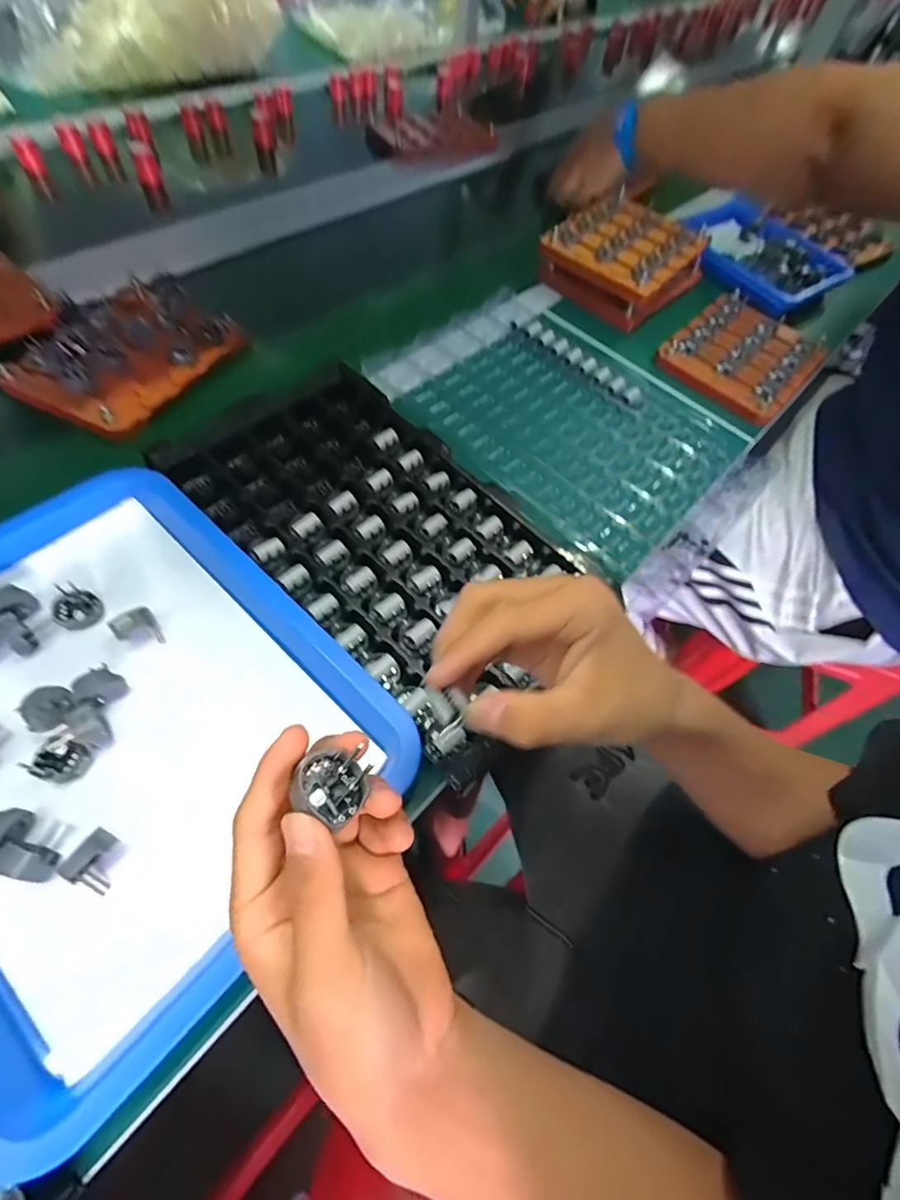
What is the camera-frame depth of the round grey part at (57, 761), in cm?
29.3
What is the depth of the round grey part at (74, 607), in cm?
33.7
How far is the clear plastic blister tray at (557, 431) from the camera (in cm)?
50.0
